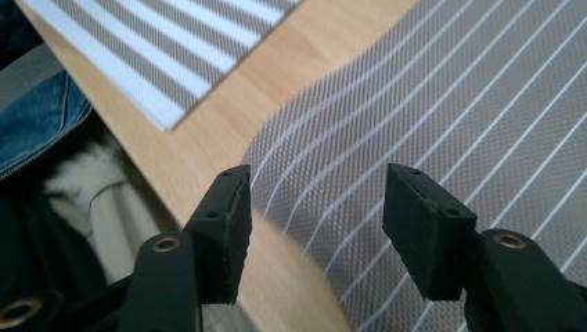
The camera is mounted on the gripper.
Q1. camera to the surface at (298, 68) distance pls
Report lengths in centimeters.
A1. It's roughly 17.9 centimeters from the lens.

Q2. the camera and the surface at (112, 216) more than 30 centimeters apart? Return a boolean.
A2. false

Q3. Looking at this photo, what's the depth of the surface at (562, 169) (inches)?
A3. That's 5.0 inches.

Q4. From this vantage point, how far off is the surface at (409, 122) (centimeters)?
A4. I'd say 15.0 centimeters.

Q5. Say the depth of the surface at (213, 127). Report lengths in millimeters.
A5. The depth is 175 millimeters.

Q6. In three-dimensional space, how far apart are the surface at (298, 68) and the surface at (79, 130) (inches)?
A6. It's about 8.9 inches.

